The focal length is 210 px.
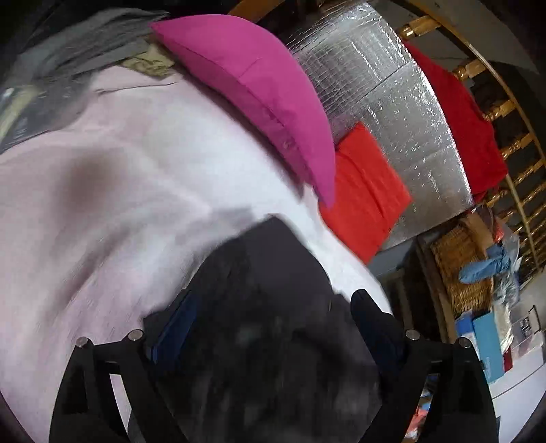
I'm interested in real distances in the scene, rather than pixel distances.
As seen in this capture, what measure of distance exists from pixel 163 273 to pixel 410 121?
855mm

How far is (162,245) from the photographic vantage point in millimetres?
206

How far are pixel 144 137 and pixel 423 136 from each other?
87.0cm

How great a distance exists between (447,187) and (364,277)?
0.586 m

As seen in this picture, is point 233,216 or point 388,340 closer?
point 388,340

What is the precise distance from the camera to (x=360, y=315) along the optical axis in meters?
0.093

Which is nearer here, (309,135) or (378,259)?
(309,135)

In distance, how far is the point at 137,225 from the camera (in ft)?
0.625

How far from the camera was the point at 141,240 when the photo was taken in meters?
0.187

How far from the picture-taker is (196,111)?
264 millimetres

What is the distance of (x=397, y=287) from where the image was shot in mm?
1020

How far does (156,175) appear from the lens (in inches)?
9.72

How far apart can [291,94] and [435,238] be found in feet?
3.086

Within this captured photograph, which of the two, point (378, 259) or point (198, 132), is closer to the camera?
point (198, 132)

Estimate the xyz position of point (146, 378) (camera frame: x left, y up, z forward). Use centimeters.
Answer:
(4.0, -4.5, 4.6)

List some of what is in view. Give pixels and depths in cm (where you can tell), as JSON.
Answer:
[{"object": "pink pillow", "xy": [259, 89], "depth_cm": 24.1}, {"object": "black garment", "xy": [273, 307]}, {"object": "white blanket", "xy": [137, 191], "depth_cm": 21.0}]

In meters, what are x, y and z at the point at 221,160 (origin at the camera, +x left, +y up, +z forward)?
(0.077, 0.113, 0.300)

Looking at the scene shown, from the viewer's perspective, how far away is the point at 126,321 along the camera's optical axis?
139mm
